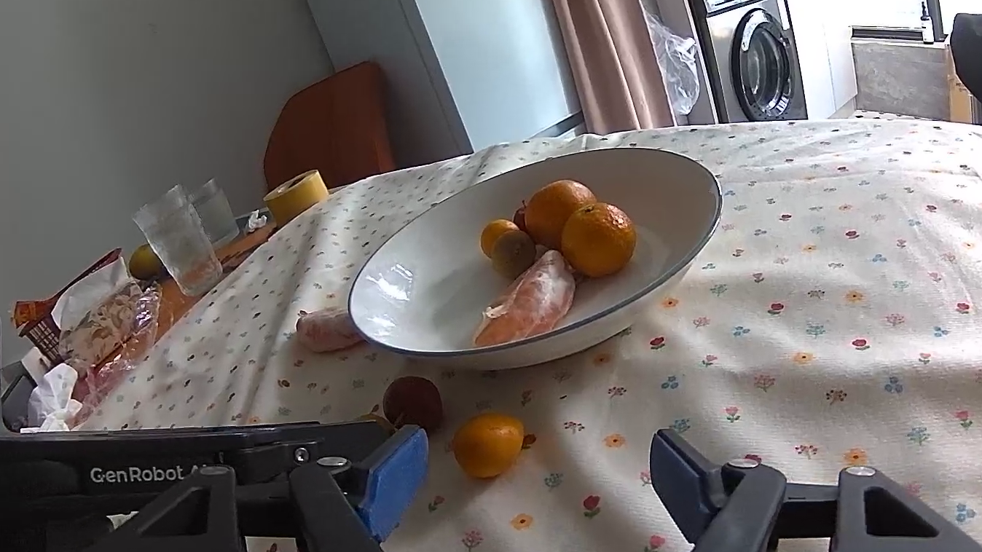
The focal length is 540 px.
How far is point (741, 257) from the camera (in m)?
0.267
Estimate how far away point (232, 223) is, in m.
0.730
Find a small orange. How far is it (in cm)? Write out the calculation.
Position in the image: (487, 443)
Edges: (460, 465), (520, 421)
Size in pixels = sqrt((520 - 460)^2 + (465 - 421)^2) = 74 px
Real size ≈ 2.8 cm
Distance from the camera = focal length * real size / size in pixels = 540 * 2.8 / 74 = 20.4 cm
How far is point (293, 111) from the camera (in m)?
1.264
